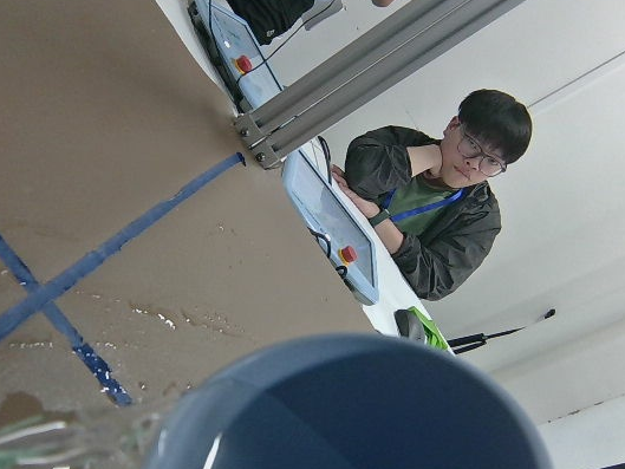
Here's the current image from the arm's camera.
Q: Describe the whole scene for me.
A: A brown surface with crossing strips of blue tape and some wet-looking spots fills the left side, and a metal beam reaches in from above. Beyond its edge are pale blue panels with red buttons, and a person in glasses leans there with their arms in front of them. The walls are white, and a blue-grey rounded object fills much of the bottom.
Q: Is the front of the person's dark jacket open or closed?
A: The jacket is open, with a green shirt showing underneath.
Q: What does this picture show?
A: It is a tilted view of a brown work surface marked with blue tape, with a person in glasses and a dark jacket on the far side and a large blue-grey rounded object close to the camera.
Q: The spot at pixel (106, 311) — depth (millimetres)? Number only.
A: 315
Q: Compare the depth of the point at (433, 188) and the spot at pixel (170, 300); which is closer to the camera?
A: spot at pixel (170, 300)
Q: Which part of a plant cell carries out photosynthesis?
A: The chloroplast
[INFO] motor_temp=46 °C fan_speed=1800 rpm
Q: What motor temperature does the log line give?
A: 46 °C
